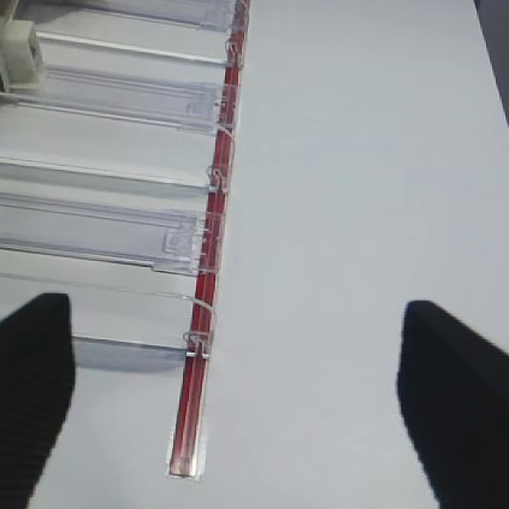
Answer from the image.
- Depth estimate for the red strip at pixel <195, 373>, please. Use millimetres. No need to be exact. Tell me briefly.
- The camera is 290 mm from the red strip at pixel <195, 373>.
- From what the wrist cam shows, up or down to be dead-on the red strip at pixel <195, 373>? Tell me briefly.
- Go down to aim at the red strip at pixel <195, 373>.
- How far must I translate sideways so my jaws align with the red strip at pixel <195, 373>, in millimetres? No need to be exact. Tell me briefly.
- 23 mm to the left.
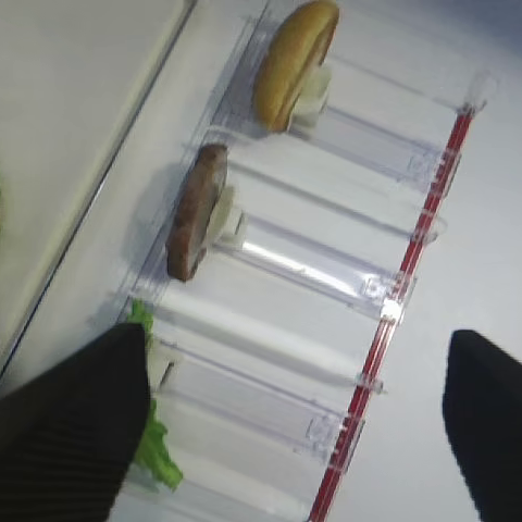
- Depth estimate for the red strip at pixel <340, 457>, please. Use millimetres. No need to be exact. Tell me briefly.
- The camera is 368 mm from the red strip at pixel <340, 457>.
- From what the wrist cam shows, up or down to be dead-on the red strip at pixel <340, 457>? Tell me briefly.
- Go down to aim at the red strip at pixel <340, 457>.
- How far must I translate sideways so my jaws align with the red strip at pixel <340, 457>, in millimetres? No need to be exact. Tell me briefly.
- 27 mm to the right.
